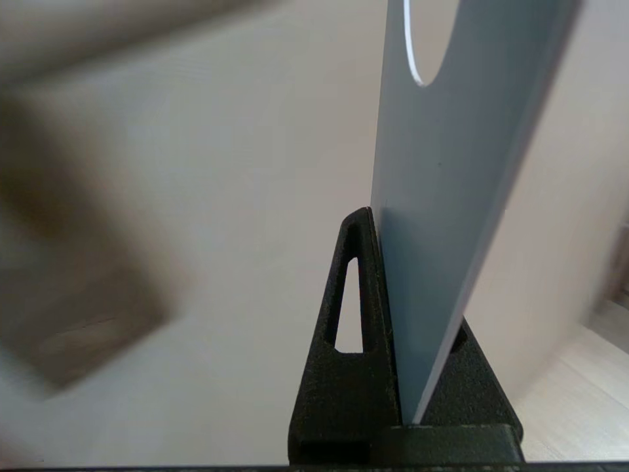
How far off is the spot at (x=566, y=286) from the spot at (x=135, y=186)? [cm] Roughly is fine. Digits only. -> 81
How far off is the spot at (x=580, y=81) from the spot at (x=190, y=429)? [cm] Roughly is fine. Digits only. -> 57
How far off is the spot at (x=255, y=247) from the spot at (x=592, y=132)? [cm] Roughly is fine. Digits only. -> 51
Is the spot at (x=61, y=202) more distant from the camera than 47 centimeters? True or false? -> false
What's the depth of the spot at (x=580, y=81) in this frame? [cm] Roughly is fine. Digits only. -> 49
What's the camera's distance to the spot at (x=255, y=247)? [cm] Roughly is fine. Digits only. -> 33
What's the camera's distance to the spot at (x=190, y=429)? [cm] Roughly is fine. Digits only. -> 39
